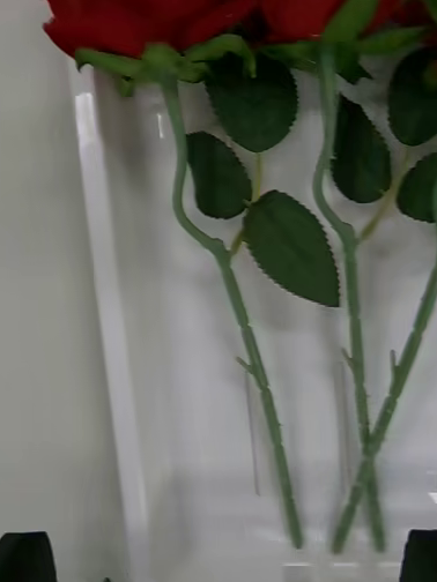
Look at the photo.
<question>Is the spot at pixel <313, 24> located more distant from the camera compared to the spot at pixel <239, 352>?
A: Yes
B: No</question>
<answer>B</answer>
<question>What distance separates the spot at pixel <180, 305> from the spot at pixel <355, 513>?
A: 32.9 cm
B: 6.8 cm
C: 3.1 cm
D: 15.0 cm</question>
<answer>D</answer>
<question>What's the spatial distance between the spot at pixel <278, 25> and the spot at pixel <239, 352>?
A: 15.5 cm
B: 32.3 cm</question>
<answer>A</answer>
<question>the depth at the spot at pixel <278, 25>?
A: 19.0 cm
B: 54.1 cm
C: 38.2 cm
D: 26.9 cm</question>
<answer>A</answer>
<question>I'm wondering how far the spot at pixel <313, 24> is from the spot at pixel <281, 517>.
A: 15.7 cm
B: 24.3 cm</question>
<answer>B</answer>
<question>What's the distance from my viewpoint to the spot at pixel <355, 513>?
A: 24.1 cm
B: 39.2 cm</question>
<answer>A</answer>
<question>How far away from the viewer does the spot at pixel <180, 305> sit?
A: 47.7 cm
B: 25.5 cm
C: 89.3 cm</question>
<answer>B</answer>
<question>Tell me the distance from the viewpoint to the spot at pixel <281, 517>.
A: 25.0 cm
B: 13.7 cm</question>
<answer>A</answer>
